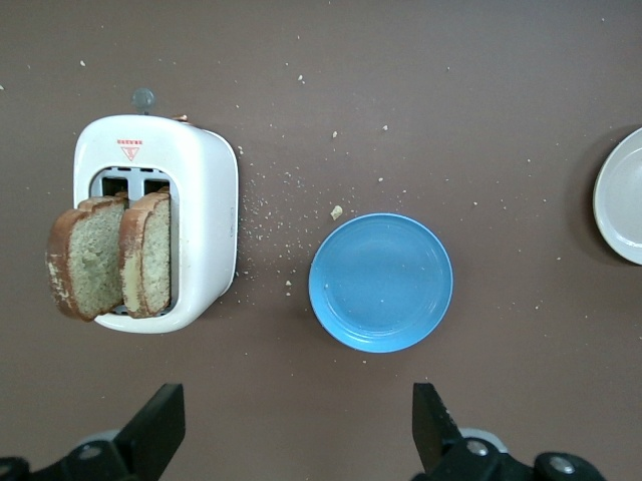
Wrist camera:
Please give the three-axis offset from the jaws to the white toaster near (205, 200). The white toaster near (205, 200) is 4 inches to the left, 3 inches up and 9 inches forward.
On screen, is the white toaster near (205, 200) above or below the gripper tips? The white toaster near (205, 200) appears above the gripper tips in the shot.
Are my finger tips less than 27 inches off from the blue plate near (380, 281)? Yes
